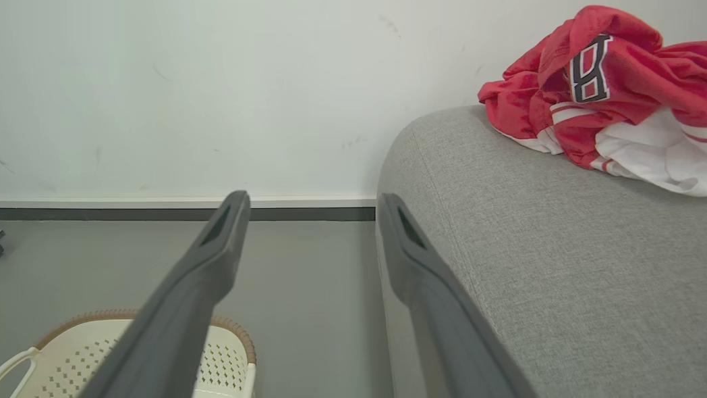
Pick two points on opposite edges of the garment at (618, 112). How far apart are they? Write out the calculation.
Physical size ≈ 11.9 cm
Opposite edges: (603, 170), (643, 22)
Size in the image = √((643 - 603)² + (170 - 22)²) = 153 px
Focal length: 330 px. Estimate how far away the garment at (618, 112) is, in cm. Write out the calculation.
Distance = focal length × physical size / size in the image = 330 × 11.9 / 153 = 25.7 cm
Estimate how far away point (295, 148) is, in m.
0.68
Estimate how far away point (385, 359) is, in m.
0.52
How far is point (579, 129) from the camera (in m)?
0.29
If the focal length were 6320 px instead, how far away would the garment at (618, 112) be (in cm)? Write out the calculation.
Distance = focal length × physical size / size in the image = 6320 × 11.9 / 153 = 491.6 cm
